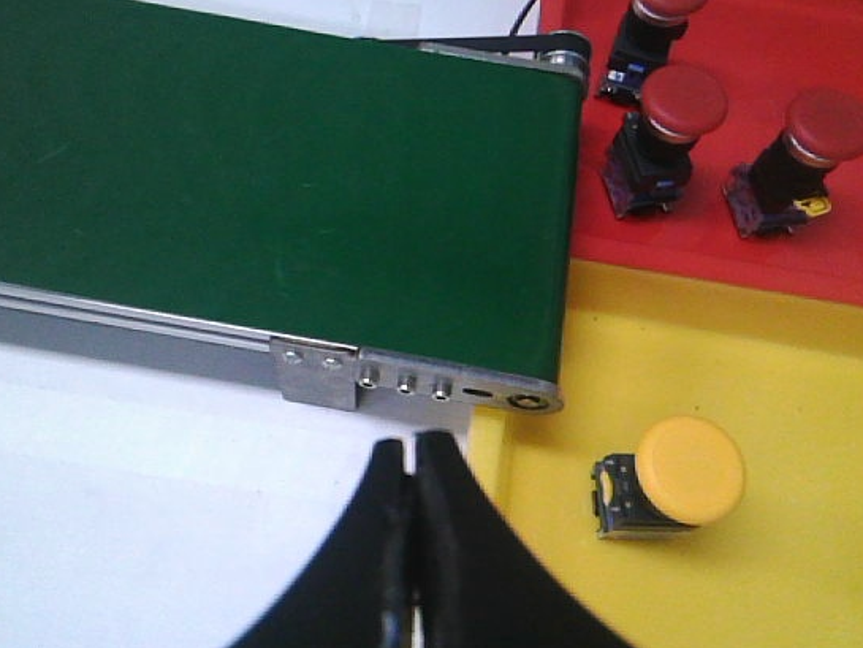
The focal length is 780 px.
- Relative to my gripper, is the yellow button on the left or the right?
- It's right for the yellow button.
- Does the red plastic tray at [771, 40] lie on the left-hand or right-hand side of the gripper?
- Right, judging by the image.
- Is the fingertip distance to the yellow tray at [797, 588] shorter than 10 centimetres? (Y/N)
- N.
